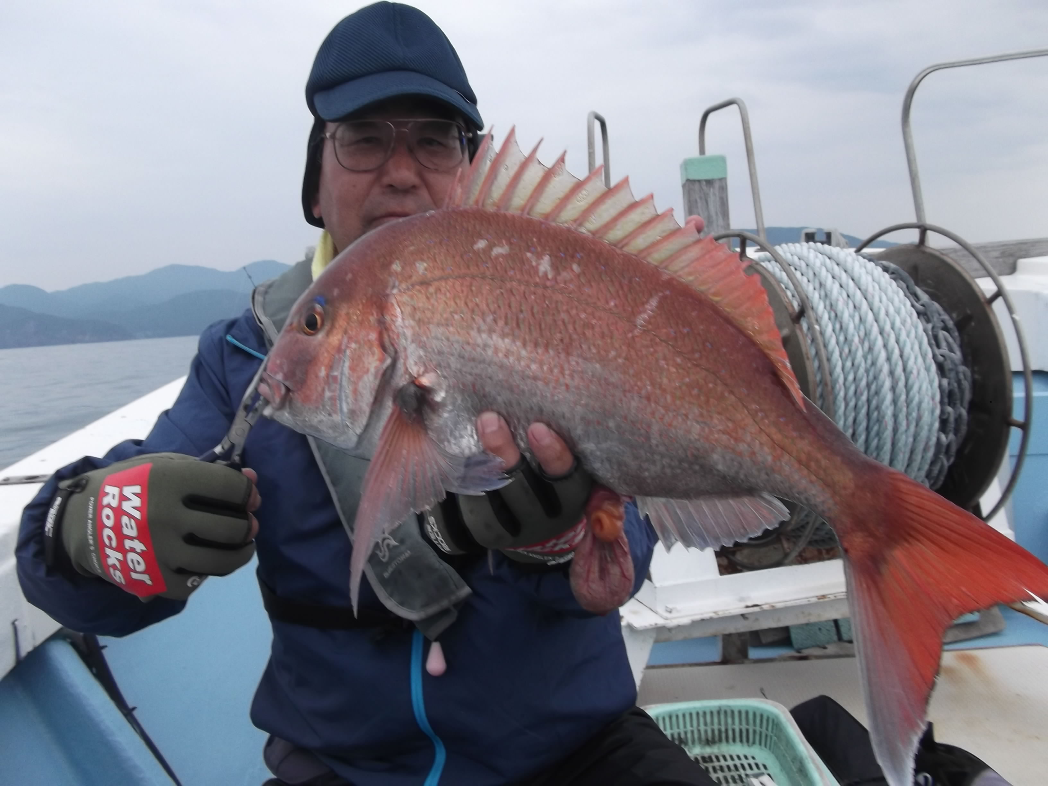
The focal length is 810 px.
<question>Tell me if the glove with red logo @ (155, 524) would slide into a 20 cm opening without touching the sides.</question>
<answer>yes</answer>
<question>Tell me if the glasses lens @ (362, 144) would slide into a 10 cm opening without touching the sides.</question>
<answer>yes</answer>
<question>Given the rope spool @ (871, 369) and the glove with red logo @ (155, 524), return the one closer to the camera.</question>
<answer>glove with red logo</answer>
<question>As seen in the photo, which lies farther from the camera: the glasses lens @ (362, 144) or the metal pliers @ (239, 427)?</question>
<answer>glasses lens</answer>
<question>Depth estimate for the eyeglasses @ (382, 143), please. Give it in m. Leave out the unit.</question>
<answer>0.718</answer>
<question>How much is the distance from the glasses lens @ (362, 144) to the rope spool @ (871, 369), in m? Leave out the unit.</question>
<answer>0.579</answer>
